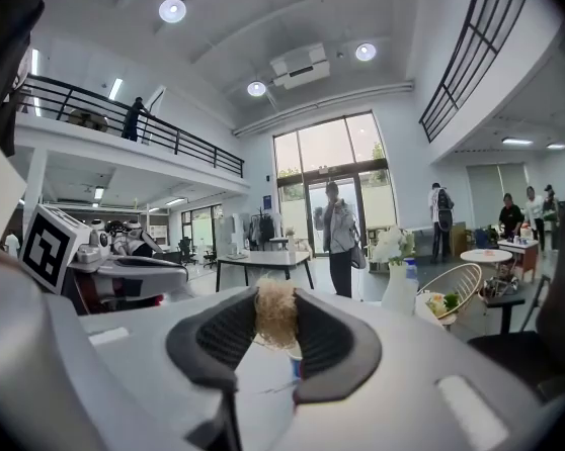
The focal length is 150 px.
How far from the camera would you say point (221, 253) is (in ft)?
15.893

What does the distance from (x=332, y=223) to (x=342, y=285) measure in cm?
75.2

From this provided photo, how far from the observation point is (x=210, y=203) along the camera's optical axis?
532.5 centimetres

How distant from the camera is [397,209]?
3.360 m

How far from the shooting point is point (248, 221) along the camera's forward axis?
4803mm

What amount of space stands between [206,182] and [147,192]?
6.983 ft

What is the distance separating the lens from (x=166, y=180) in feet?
10.428

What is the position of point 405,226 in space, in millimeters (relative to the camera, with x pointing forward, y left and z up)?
(3227, -3040, -60)

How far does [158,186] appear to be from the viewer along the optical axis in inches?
135.75

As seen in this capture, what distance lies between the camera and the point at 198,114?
11.572 feet

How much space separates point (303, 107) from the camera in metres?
3.948

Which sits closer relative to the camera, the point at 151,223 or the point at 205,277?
the point at 205,277

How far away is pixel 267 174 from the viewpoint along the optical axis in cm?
482.7

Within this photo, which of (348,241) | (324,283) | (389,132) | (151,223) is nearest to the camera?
(348,241)

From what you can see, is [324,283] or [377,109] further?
[377,109]

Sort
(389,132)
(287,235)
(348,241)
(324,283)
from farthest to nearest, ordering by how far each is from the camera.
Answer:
(389,132)
(324,283)
(287,235)
(348,241)

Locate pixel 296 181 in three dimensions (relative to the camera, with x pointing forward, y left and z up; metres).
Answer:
(4.765, -0.445, 1.410)

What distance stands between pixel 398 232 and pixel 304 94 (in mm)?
5472

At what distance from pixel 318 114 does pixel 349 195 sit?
9.314 ft

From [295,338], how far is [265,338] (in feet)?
0.069

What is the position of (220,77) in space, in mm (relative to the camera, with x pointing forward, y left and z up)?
(3139, 1828, 4356)

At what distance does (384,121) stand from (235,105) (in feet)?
16.265

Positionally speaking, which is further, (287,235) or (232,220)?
(232,220)
